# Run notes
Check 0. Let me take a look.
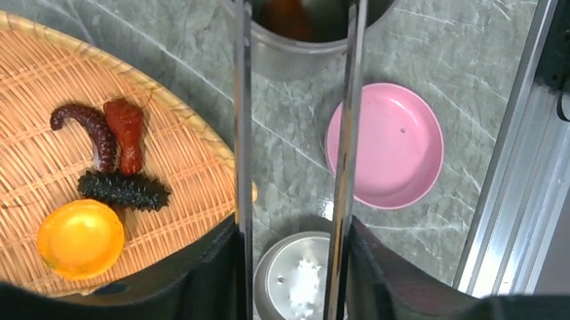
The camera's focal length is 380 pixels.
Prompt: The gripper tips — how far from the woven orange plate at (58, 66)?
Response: Around 10 inches

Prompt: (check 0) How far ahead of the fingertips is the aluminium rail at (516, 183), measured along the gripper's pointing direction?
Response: Around 7 inches

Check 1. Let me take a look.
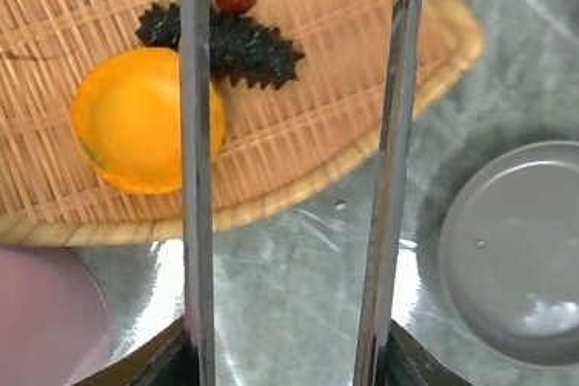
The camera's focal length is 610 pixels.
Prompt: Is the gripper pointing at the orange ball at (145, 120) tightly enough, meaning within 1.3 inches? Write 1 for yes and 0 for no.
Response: 0

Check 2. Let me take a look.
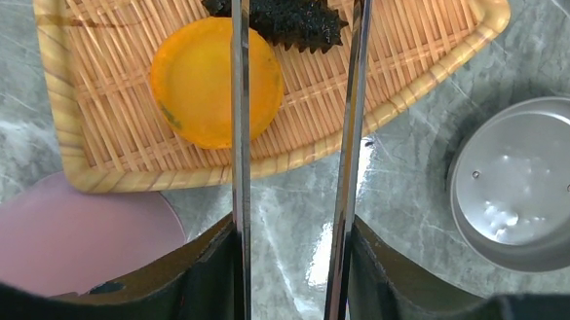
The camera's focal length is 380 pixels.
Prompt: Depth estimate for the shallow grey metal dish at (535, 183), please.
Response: Around 10 inches

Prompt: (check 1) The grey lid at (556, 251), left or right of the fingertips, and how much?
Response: Right 5 inches

